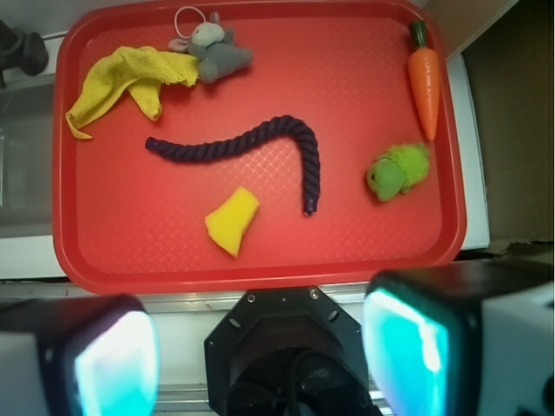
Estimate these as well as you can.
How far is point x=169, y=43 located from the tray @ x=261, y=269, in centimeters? 24.5 cm
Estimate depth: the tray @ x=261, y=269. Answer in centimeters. 27.8 cm
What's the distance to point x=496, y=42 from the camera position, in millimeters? 260 mm
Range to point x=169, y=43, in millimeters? 281 mm
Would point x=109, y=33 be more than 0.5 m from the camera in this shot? No
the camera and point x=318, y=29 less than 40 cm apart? Yes
